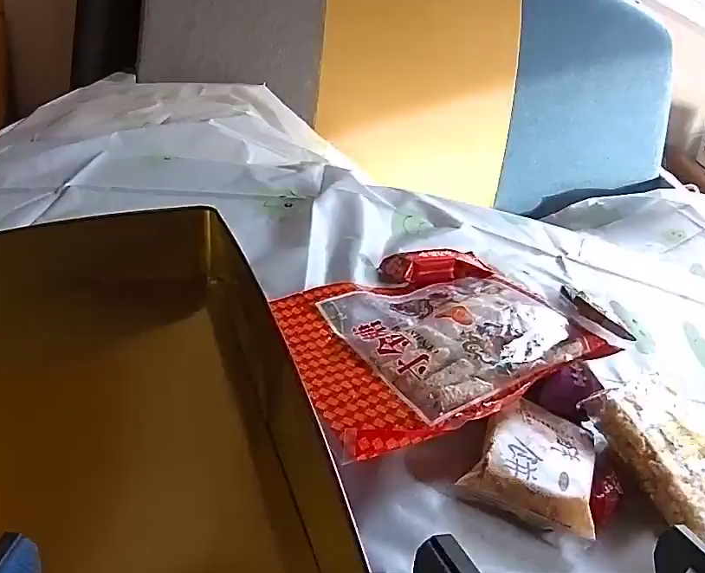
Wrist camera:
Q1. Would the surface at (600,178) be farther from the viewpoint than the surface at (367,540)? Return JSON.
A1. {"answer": true}

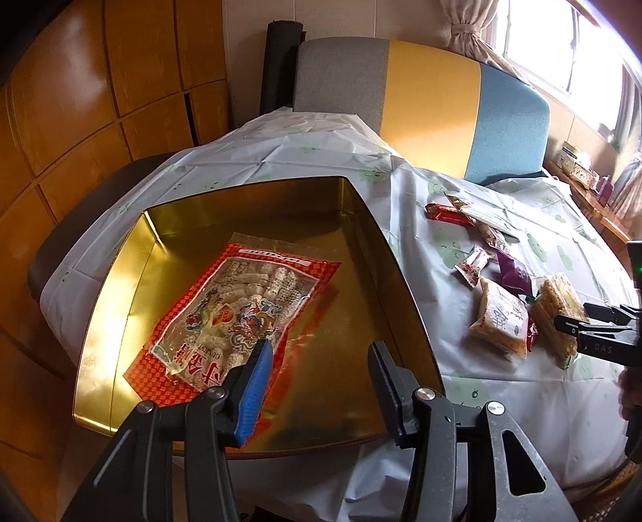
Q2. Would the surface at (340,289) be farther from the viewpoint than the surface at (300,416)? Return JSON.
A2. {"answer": true}

